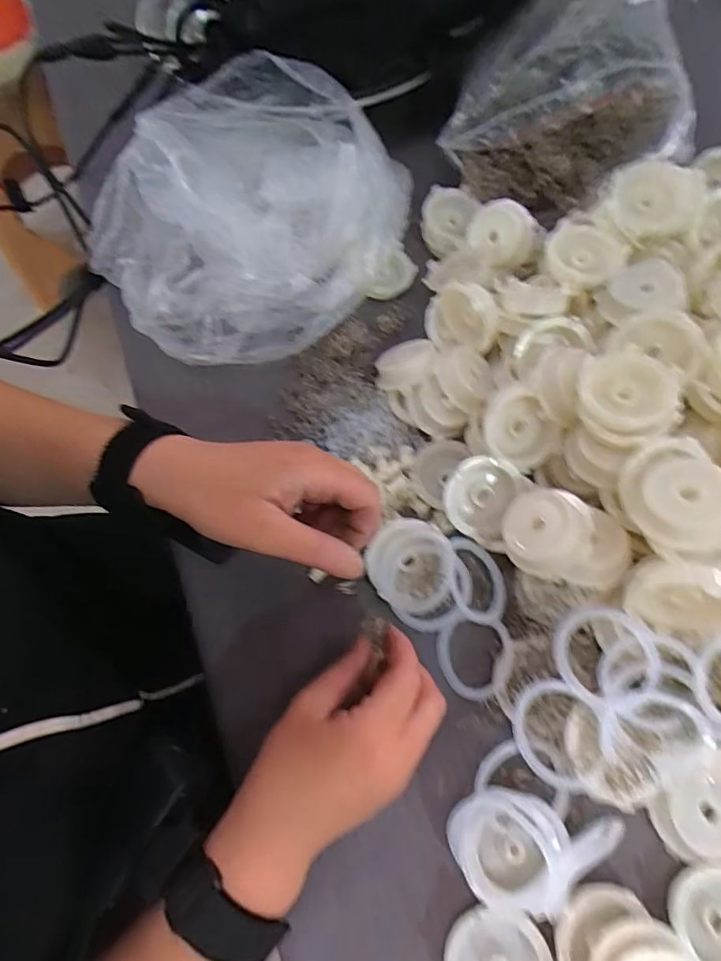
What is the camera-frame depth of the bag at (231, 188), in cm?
40.9
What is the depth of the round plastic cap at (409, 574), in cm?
33.5
